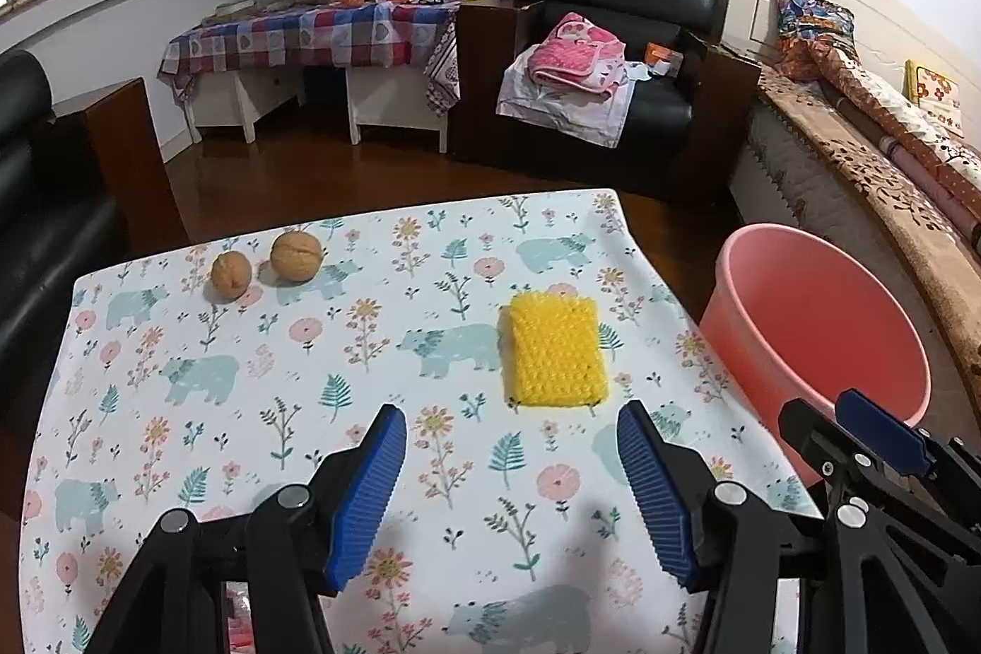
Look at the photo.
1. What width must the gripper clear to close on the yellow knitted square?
About 5.3 cm.
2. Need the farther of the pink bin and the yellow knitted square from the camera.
The pink bin.
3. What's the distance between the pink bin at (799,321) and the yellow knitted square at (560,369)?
About 30.7 cm.
